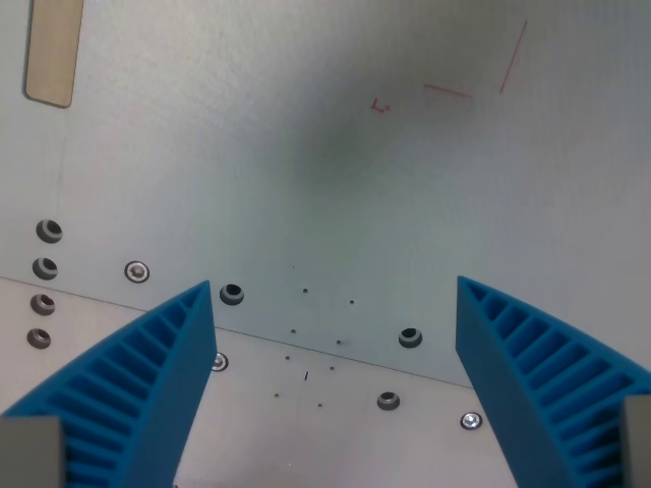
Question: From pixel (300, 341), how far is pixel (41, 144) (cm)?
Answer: Straight line: 22.7 cm.

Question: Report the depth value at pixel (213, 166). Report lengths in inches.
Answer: Somewhere near 16.6 in.

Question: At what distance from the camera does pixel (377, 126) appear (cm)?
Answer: 41.1 cm, roughly.

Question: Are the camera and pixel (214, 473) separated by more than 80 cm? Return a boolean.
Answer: False

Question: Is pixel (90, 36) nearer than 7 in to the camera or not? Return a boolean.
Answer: False

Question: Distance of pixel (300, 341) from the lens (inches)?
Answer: Around 18.6 in.

